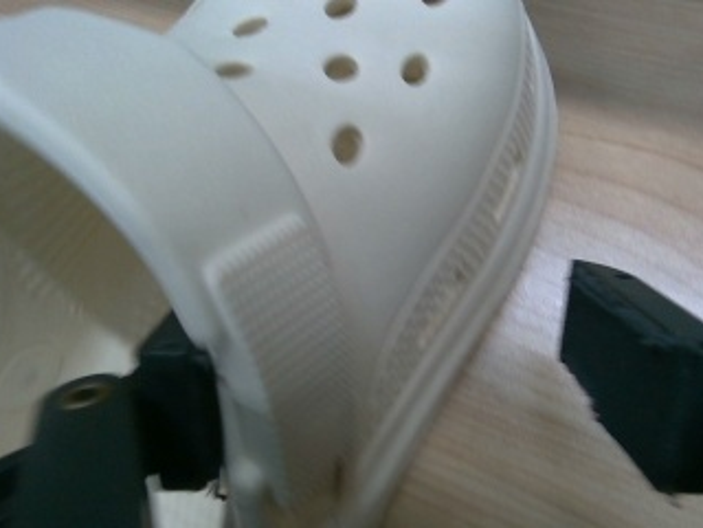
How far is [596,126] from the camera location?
15.1cm

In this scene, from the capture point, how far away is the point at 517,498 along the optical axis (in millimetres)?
122

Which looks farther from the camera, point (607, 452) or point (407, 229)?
point (607, 452)

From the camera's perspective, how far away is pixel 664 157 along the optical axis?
0.14 metres

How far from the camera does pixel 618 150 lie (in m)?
0.15

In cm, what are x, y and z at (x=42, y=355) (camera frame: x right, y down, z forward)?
(-8.6, 2.6, 13.7)

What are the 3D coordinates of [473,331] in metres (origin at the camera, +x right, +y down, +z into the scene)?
(0.034, 0.019, 0.132)

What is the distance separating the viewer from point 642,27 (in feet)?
0.52

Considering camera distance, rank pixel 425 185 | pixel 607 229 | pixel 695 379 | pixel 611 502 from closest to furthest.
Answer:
pixel 695 379 < pixel 425 185 < pixel 611 502 < pixel 607 229

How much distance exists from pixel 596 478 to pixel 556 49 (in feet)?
0.45

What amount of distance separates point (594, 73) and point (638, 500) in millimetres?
131

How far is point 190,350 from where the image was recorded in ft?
0.22

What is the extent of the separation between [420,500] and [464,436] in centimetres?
2.1

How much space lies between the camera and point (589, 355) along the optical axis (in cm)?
8.5

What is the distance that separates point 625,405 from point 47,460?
0.265ft

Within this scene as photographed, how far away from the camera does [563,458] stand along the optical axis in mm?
122

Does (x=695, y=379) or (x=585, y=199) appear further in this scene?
(x=585, y=199)

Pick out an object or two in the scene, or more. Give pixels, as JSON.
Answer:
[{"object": "clog", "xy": [346, 141]}]
